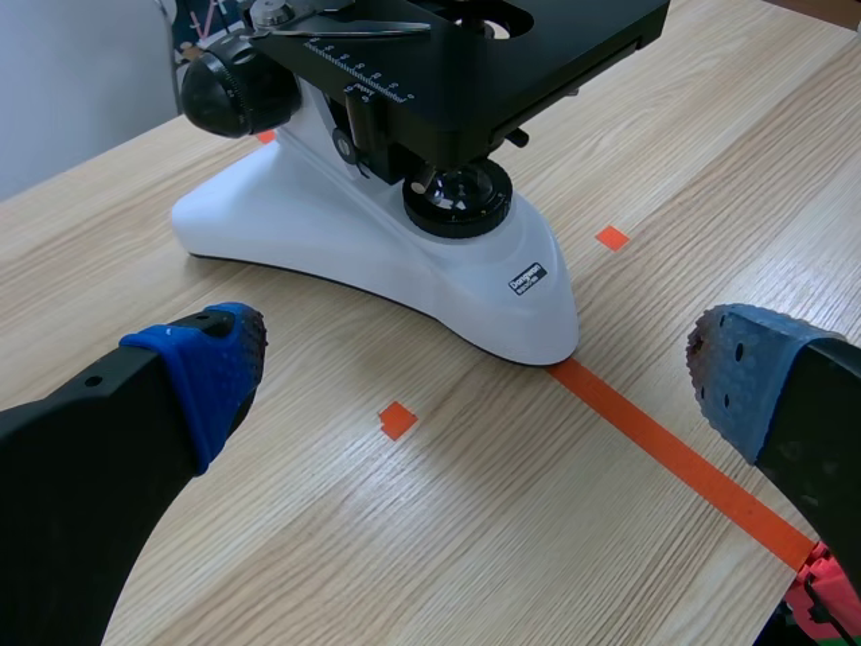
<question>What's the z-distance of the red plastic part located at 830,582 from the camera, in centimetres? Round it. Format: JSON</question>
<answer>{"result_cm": 24}</answer>
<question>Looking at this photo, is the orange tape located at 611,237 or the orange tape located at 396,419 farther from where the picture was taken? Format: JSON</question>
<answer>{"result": "orange tape located at 611,237"}</answer>
